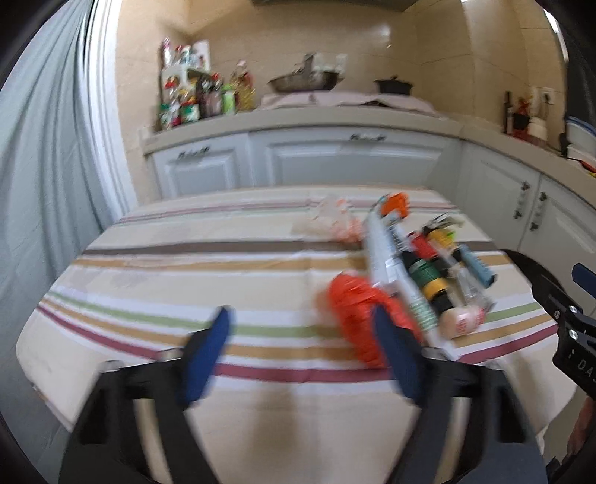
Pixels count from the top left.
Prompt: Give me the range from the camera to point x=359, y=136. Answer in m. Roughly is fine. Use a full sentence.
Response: Along the camera's viewing axis, point x=359, y=136 is 0.66 meters out.

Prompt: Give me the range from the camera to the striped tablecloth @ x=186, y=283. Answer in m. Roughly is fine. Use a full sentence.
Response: Along the camera's viewing axis, the striped tablecloth @ x=186, y=283 is 0.24 meters out.

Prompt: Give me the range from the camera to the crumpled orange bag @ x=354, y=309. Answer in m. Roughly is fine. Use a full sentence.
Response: Along the camera's viewing axis, the crumpled orange bag @ x=354, y=309 is 0.15 meters out.

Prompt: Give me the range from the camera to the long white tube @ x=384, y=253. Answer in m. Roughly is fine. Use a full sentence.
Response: Along the camera's viewing axis, the long white tube @ x=384, y=253 is 0.23 meters out.

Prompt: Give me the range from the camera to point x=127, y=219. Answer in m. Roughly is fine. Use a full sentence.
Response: Along the camera's viewing axis, point x=127, y=219 is 0.43 meters out.

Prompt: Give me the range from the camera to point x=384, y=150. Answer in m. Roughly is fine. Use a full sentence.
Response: Along the camera's viewing axis, point x=384, y=150 is 0.70 meters out.

